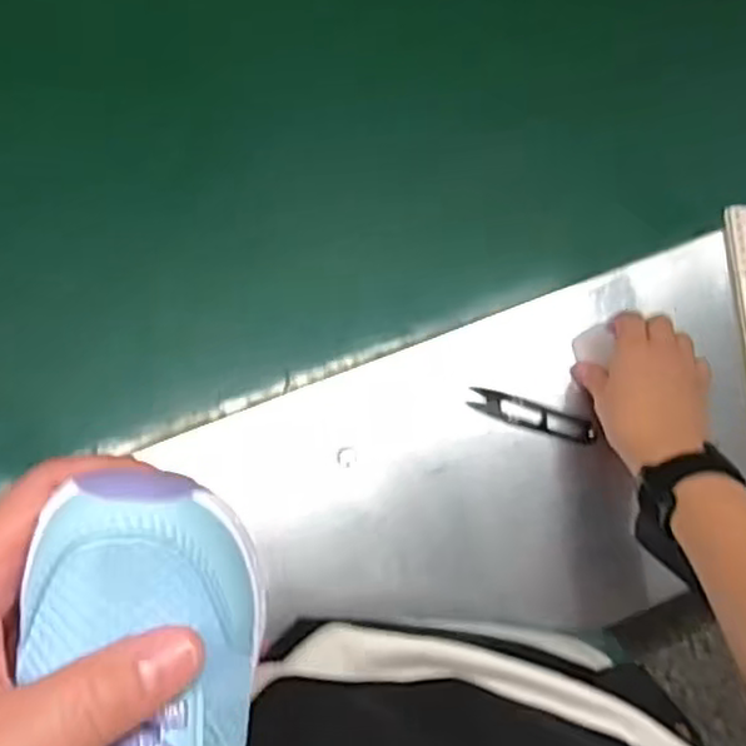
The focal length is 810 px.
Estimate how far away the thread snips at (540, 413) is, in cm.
62.3
